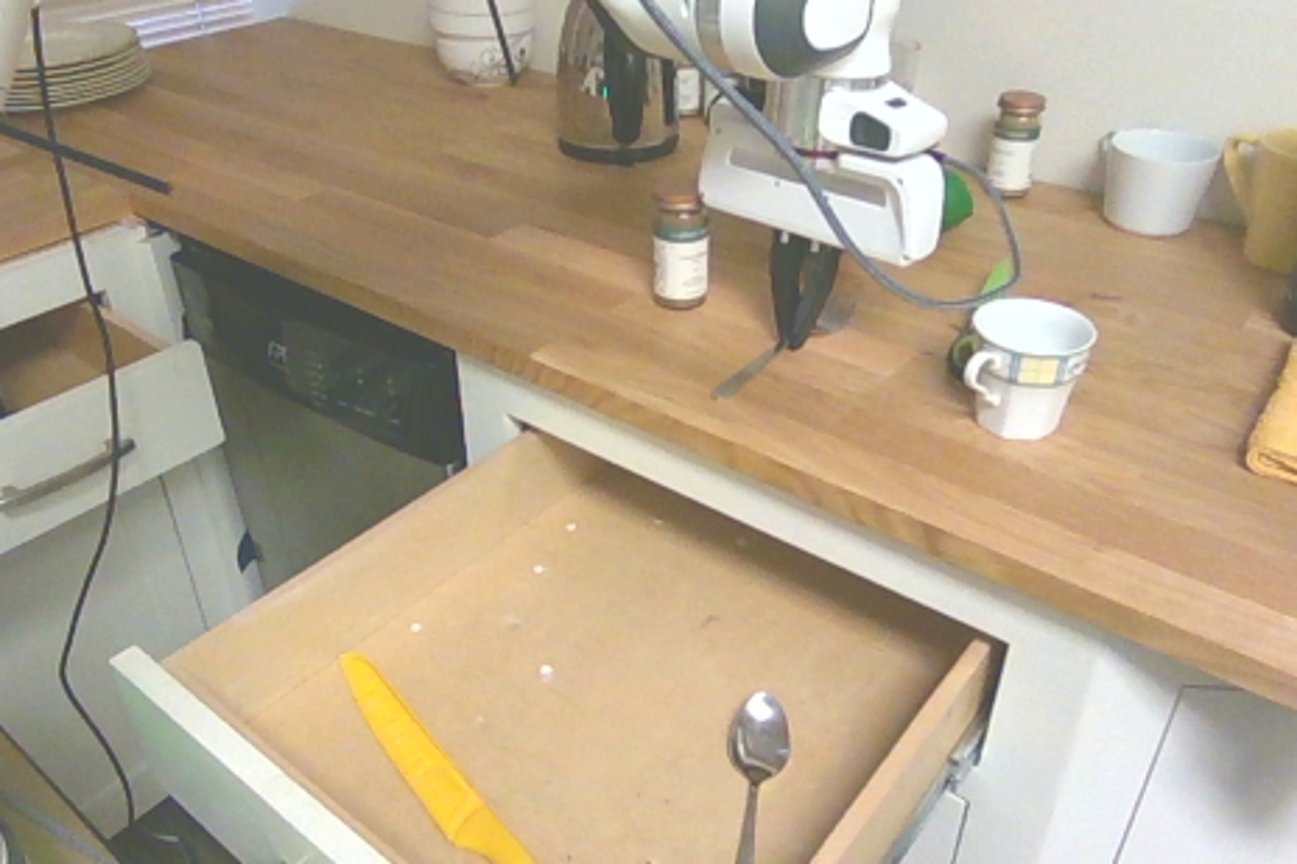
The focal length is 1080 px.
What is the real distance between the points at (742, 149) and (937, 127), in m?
0.153
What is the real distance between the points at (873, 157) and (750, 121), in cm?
11.6
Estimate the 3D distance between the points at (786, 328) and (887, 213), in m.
0.139
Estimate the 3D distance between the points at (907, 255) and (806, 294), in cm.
10.1
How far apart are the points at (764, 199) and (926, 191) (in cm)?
13.3
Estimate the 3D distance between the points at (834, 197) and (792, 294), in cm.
9.3
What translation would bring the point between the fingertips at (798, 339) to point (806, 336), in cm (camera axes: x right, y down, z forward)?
0.5, -0.2, -1.2
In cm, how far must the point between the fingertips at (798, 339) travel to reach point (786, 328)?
1.7
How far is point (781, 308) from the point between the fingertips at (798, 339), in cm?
3.1
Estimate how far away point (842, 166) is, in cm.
77.3
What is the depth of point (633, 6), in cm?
71.3
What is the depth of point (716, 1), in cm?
66.5
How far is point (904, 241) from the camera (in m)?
0.760
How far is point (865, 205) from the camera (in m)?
0.775
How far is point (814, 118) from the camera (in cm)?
75.4
